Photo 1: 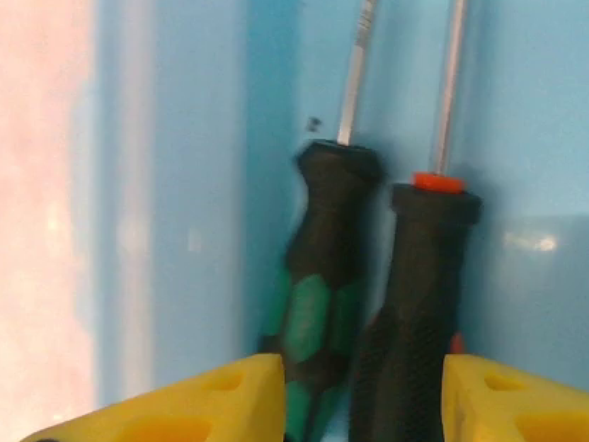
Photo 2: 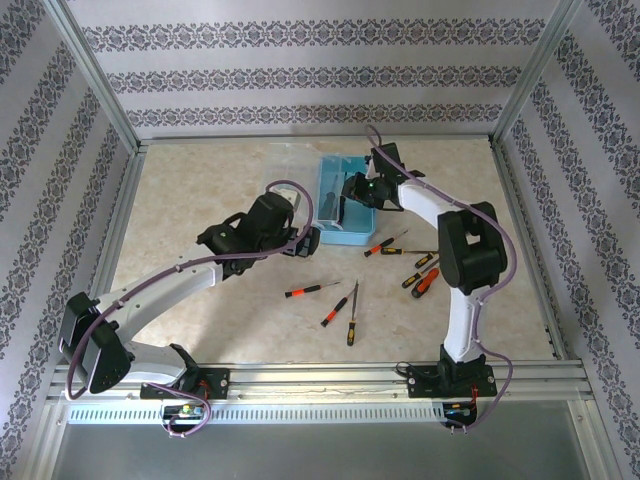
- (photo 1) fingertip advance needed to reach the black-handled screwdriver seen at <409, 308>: 4 cm.
